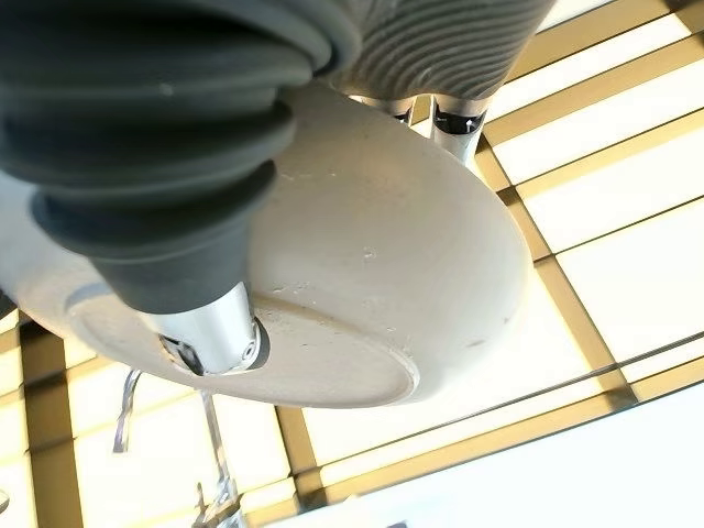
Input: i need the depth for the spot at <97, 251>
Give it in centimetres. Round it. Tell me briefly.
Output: It's about 6 centimetres away.
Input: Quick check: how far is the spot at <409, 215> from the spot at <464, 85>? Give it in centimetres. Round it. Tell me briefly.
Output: Straight line: 4 centimetres.
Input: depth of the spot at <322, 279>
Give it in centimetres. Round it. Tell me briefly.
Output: Maybe 10 centimetres.
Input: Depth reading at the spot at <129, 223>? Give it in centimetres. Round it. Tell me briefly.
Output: 6 centimetres or so.
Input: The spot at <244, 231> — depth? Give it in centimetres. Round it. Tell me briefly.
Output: Maybe 7 centimetres.
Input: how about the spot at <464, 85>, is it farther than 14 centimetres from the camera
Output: no
